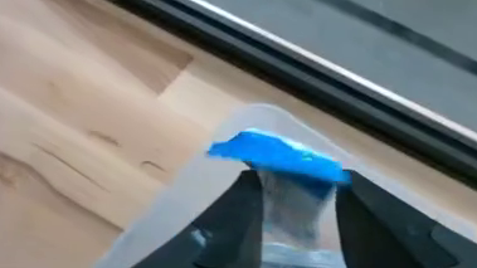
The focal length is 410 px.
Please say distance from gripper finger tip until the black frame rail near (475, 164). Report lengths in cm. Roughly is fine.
18 centimeters
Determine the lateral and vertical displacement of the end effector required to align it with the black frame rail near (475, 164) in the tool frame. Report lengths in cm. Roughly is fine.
right 11 centimeters / down 5 centimeters
